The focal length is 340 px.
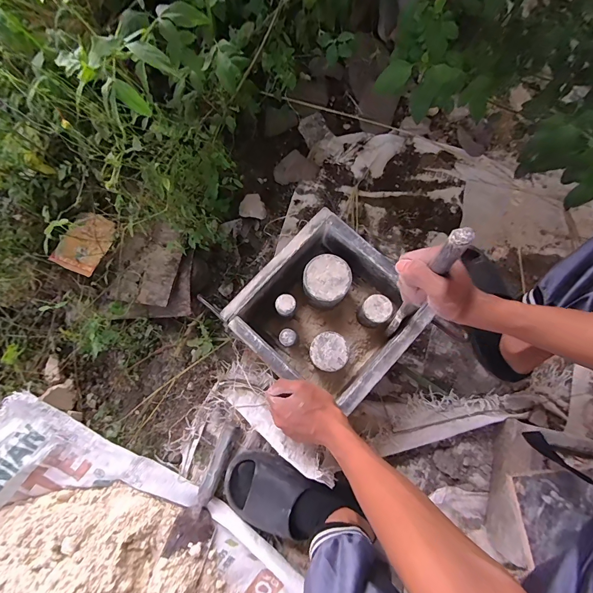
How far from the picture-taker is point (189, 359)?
629 millimetres

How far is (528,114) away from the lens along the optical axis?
67.4 centimetres

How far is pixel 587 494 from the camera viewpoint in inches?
17.37

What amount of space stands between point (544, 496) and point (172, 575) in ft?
1.820

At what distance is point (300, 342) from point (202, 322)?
0.615 feet

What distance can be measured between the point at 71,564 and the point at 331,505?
41.4 cm

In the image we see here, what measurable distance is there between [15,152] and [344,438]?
66.5 cm

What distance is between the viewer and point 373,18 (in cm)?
65.6

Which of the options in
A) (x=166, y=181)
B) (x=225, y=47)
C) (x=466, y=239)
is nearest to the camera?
(x=466, y=239)

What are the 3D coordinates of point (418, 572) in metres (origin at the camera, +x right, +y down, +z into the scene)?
(0.085, 0.193, 0.236)

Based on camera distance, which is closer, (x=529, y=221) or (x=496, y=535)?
(x=496, y=535)

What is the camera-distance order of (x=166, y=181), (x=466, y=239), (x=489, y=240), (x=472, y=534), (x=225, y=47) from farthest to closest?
(x=489, y=240)
(x=472, y=534)
(x=166, y=181)
(x=225, y=47)
(x=466, y=239)

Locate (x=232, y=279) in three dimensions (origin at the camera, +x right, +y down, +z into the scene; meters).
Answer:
(-0.123, -0.032, 0.652)

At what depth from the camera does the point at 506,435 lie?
0.570 m

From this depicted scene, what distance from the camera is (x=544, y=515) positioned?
1.441ft

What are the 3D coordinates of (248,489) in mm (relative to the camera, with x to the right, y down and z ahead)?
(-79, 315, 552)

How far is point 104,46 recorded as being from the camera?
26.5 centimetres

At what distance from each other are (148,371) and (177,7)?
1.766 feet

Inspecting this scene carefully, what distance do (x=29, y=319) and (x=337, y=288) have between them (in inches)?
22.79

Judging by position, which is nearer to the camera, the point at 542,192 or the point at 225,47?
the point at 225,47

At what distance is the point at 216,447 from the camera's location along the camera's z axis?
58.2cm

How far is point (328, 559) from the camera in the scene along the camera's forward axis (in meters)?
0.373
